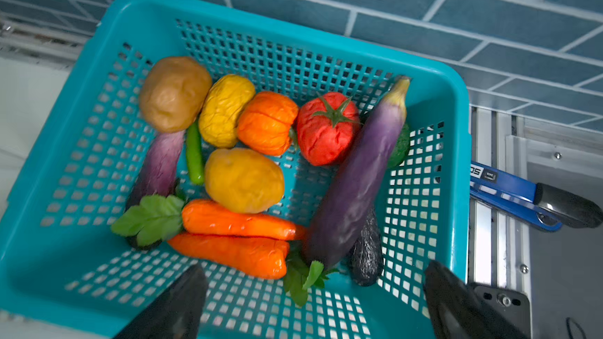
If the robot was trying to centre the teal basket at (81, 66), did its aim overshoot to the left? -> no
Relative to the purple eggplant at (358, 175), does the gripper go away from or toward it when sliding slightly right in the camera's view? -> toward
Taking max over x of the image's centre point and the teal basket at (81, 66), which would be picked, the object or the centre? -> the centre
